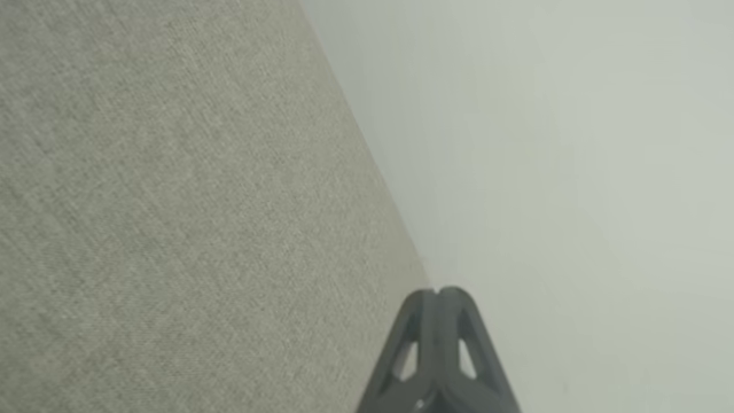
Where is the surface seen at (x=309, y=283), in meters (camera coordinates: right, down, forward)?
(-0.028, 0.039, 0.286)

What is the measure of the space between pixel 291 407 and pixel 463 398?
0.612 feet

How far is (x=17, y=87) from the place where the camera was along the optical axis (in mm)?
183

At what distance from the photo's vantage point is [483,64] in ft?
1.90

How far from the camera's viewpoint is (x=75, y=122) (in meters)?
0.20

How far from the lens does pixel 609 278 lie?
662 mm

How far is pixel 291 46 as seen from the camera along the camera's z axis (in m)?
0.35

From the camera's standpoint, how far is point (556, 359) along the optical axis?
0.74m

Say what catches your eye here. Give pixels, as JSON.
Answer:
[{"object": "small cutout", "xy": [407, 363]}]

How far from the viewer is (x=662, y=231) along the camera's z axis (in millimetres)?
616

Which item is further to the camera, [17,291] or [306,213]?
[306,213]

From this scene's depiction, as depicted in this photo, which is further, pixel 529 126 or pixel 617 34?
pixel 529 126

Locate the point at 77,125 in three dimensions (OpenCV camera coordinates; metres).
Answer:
(-0.091, -0.025, 0.197)

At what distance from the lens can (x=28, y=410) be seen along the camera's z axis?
15.8 centimetres

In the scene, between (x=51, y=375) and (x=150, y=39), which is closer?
(x=51, y=375)

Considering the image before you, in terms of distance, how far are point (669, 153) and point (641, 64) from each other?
4.07 inches

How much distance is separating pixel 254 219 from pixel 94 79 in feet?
0.27

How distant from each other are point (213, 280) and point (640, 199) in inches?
20.82
